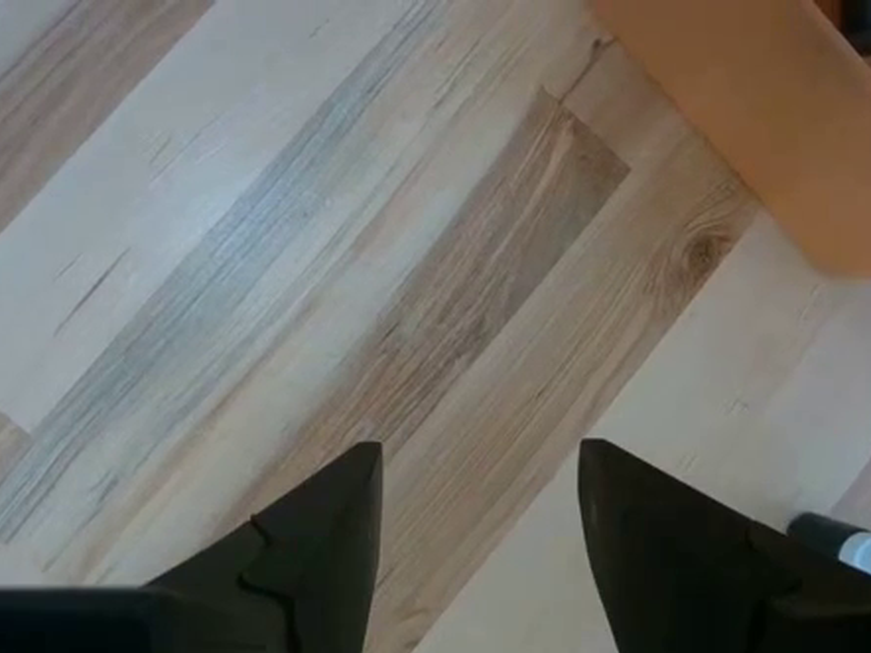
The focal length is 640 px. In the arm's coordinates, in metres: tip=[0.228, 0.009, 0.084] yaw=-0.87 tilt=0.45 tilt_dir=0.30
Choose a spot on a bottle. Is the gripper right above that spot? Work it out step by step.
Bottle: at (868, 551)
Going straight down, the gripper lands at: (407, 440)
Gap right in the image ~ 0.133 m
Gap up in the image ~ -0.033 m
Image right, in the arm's axes = (cos(yaw), sin(yaw)) = (cos(-0.87), sin(-0.87)) = (0.645, -0.764)
Image up, in the arm's axes = (-sin(yaw), cos(yaw)) = (0.764, 0.645)
Move = gap right * image right + gap up * image up = 0.133 * (0.645, -0.764) + (-0.033) * (0.764, 0.645) = (0.061, -0.123) m
New position = tip + move = (0.228, 0.009) + (0.061, -0.123) = (0.289, -0.114) m
Distance to move = sqrt(0.061**2 + (-0.123)**2) = 0.137 m
Lined up (within 0.02 m)? 0.137 >= 0.02, so no
